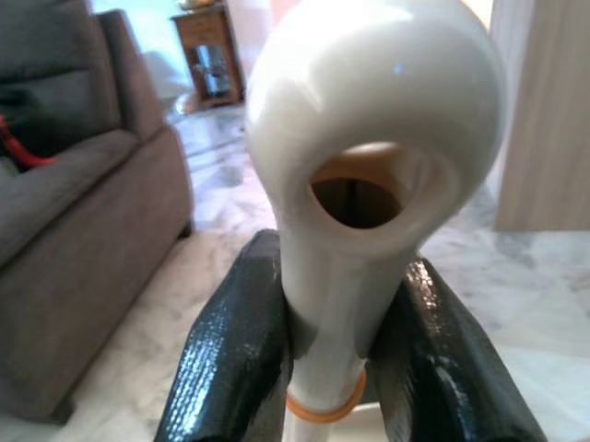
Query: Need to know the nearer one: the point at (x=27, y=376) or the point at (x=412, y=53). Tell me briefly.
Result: Looks like the point at (x=412, y=53).
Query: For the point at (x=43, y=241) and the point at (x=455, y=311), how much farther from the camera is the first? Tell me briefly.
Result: Roughly 78.9 cm.
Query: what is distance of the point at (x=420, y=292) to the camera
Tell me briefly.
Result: Looks like 6.6 cm.
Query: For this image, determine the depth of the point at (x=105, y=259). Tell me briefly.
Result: 99.5 cm, roughly.
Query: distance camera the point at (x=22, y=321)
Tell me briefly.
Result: Approximately 81.8 cm.
